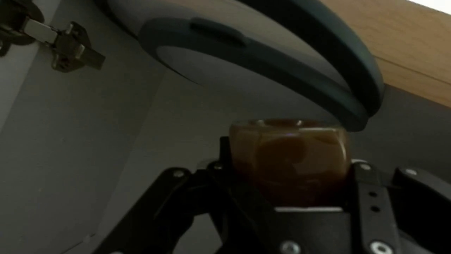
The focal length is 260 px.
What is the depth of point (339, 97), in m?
0.208
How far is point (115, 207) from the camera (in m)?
0.494
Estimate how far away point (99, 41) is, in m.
0.303
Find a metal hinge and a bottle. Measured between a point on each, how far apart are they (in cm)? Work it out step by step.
Metal hinge: at (74, 49), depth ≈ 24.5 cm
Bottle: at (299, 151), depth ≈ 11.9 cm
Gap in the image plane ≈ 19.7 cm
Depth gap = 24.5 - 11.9 = 12.6 cm
Total distance = √(gap in the image plane² + depth gap²) = √(19.7² + 12.6²) = 23.4 cm
